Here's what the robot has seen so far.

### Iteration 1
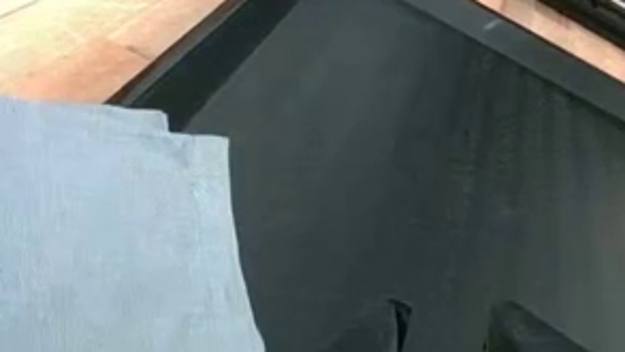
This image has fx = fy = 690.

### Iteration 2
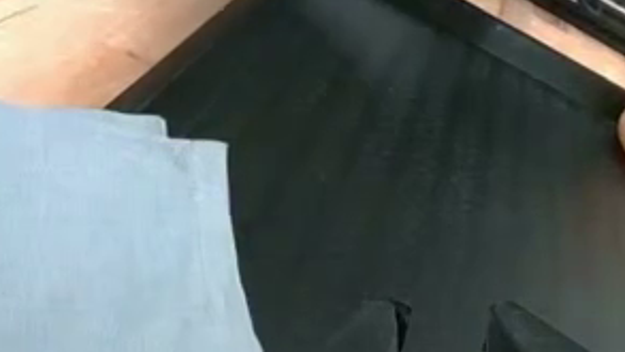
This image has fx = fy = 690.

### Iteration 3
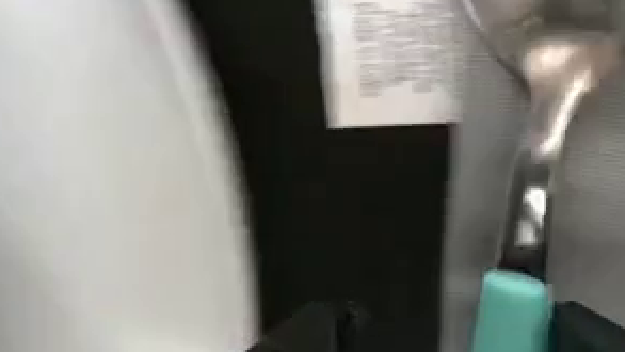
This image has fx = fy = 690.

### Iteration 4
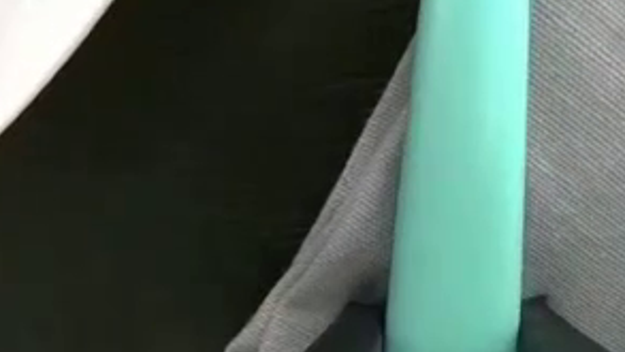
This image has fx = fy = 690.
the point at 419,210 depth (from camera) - 93 millimeters
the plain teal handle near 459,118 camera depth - 92 millimeters
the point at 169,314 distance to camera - 108 millimeters
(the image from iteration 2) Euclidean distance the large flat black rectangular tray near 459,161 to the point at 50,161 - 216 millimeters
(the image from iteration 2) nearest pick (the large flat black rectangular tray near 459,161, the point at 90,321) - The point at 90,321
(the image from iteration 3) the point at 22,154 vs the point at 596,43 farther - The point at 22,154
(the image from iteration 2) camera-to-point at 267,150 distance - 316 millimeters
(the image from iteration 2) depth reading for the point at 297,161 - 319 millimeters
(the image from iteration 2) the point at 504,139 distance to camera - 416 millimeters
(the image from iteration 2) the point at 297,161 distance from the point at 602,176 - 225 millimeters
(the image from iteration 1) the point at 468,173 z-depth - 367 millimeters
